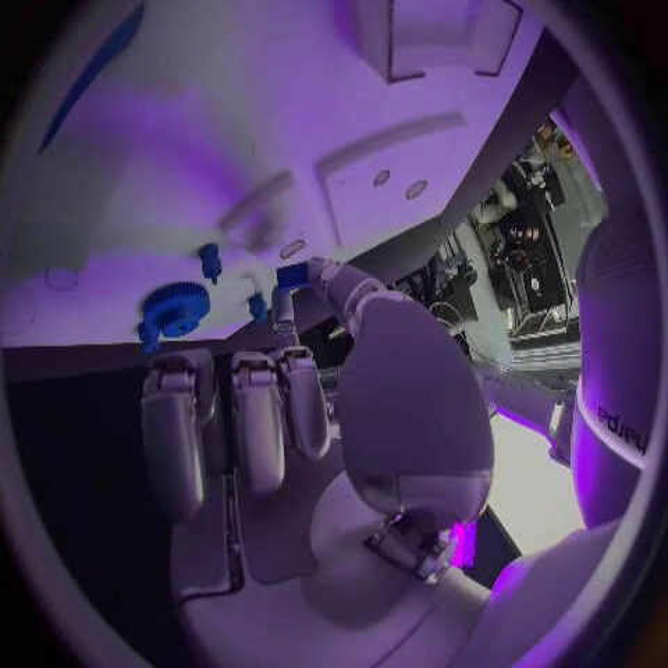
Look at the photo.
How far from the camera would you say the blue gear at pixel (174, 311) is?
123 millimeters

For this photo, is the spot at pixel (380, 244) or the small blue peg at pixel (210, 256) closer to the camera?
the small blue peg at pixel (210, 256)

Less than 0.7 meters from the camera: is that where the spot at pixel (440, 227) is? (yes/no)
yes

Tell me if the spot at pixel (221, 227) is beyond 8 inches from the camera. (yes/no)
no

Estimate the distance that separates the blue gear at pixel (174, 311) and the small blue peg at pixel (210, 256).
57 millimeters

